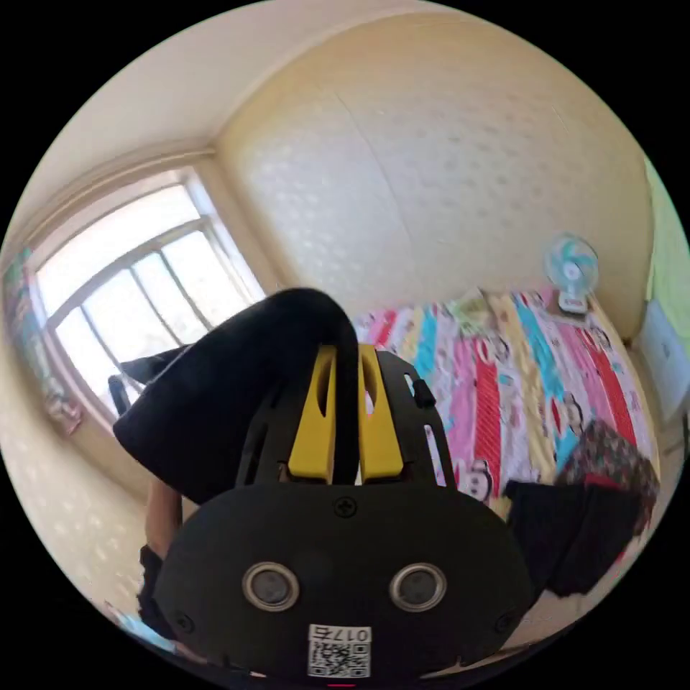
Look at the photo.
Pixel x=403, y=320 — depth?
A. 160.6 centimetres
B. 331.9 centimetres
A
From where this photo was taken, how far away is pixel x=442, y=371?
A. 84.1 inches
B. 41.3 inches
B
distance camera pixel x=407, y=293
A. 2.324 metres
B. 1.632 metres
B
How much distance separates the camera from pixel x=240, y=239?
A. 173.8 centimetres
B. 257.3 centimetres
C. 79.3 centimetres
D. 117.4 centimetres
A
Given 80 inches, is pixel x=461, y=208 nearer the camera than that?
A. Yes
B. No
A
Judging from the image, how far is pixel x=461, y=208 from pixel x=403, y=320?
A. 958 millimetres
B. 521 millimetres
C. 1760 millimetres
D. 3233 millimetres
A
